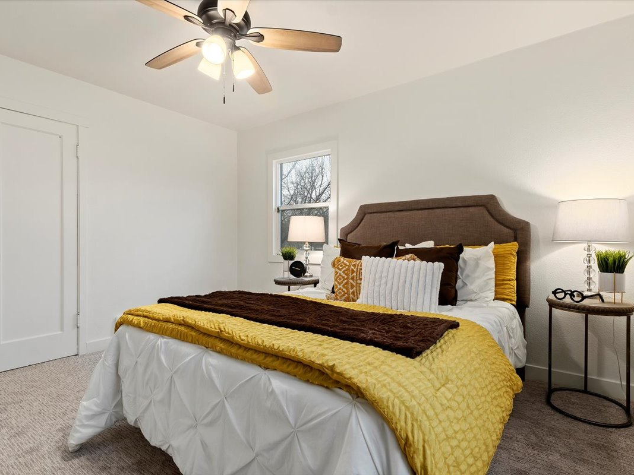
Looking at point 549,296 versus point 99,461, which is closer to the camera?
point 99,461

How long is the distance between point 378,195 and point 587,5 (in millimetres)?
1954

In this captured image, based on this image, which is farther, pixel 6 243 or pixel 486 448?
pixel 6 243

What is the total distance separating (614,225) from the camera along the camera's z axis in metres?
2.07

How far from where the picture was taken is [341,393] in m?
1.03

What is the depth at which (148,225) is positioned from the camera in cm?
380

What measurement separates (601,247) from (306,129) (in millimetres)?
2909

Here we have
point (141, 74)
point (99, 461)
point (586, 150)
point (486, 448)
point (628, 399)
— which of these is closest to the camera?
point (486, 448)

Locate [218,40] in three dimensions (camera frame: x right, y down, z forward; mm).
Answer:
(-559, -1116, 1981)

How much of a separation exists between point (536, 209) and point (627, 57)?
110 cm

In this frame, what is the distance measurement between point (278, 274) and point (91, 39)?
110 inches

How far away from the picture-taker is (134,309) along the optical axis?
1.94 meters

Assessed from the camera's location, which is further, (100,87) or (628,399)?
(100,87)

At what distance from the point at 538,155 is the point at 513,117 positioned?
36cm

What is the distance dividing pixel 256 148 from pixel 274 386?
3796 mm

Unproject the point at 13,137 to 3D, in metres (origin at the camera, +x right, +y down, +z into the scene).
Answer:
(-2.49, -0.82, 2.86)

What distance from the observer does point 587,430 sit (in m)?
1.92

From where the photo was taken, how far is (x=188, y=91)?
11.3 feet

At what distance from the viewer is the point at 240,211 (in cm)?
470

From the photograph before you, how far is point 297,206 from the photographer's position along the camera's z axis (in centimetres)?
416

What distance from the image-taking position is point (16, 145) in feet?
9.45

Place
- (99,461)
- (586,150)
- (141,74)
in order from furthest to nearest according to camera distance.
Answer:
1. (141,74)
2. (586,150)
3. (99,461)

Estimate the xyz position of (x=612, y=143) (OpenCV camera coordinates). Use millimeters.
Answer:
(1975, -626, 2337)
